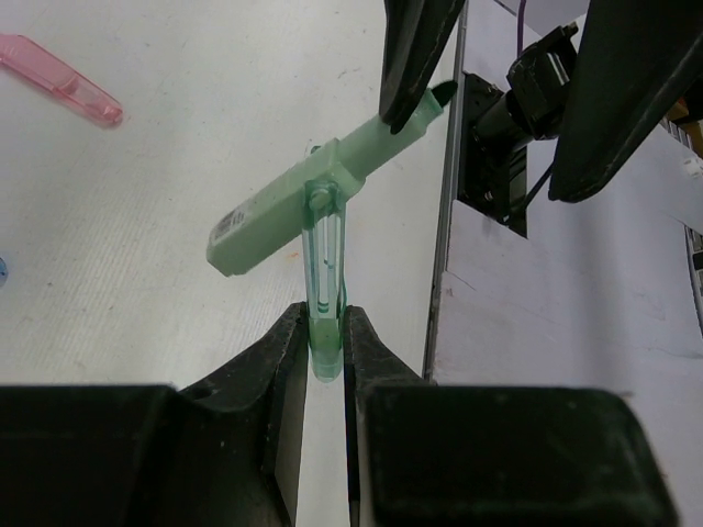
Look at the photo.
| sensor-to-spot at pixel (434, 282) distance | 17 inches. |
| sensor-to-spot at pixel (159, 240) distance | 12 inches. |
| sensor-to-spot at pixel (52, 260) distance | 11 inches. |
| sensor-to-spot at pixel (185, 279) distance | 12 inches. |
